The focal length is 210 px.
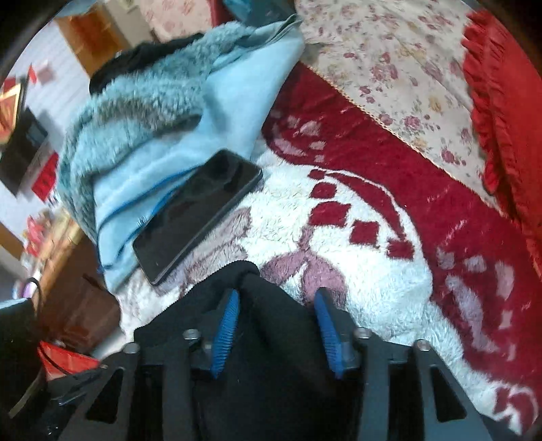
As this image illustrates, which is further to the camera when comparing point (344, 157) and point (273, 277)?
point (344, 157)

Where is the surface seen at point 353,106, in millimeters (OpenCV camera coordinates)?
(109, -157, 238)

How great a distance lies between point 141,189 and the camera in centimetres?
21.4

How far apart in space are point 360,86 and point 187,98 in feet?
0.890

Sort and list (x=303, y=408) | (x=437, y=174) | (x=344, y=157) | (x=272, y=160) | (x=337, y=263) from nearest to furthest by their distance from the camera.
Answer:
(x=303, y=408), (x=337, y=263), (x=437, y=174), (x=344, y=157), (x=272, y=160)

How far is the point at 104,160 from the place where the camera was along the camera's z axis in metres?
0.194

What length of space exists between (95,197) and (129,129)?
10.0cm

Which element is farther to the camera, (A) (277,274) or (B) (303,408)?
(A) (277,274)

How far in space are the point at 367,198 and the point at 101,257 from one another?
31.0cm

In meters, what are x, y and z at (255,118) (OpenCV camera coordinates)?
(-0.018, -0.122, 0.229)

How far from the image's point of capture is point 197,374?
57mm

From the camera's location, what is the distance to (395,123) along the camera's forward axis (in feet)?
0.841

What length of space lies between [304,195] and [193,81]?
19.9cm

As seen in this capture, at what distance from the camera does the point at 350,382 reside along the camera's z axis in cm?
5.5

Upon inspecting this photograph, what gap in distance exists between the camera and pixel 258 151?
246 mm

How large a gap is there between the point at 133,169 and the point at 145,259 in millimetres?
113

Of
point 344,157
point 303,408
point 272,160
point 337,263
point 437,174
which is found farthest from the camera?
point 272,160

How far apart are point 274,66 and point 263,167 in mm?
157

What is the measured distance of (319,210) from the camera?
16.5 centimetres

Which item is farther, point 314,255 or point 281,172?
point 281,172

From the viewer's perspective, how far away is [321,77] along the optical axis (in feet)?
0.834

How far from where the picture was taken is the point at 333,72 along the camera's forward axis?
10.93 inches

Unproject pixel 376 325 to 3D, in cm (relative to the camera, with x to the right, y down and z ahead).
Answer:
(5.9, 5.7, 9.5)
